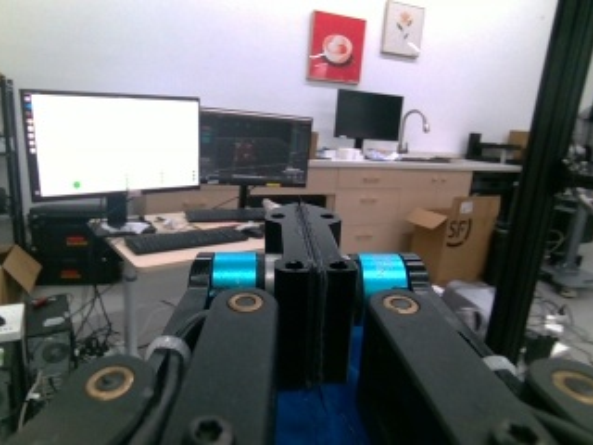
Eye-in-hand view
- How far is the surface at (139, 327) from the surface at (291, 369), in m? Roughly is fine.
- Roughly 2.16 meters
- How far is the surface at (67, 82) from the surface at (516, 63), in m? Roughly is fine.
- Roughly 3.78 meters
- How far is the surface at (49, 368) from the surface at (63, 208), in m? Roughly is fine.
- Roughly 1.31 meters
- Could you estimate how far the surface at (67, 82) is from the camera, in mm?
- Roughly 2292 millimeters
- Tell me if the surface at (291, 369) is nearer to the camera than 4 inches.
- Yep
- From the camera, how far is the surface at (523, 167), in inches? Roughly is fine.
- Roughly 49 inches
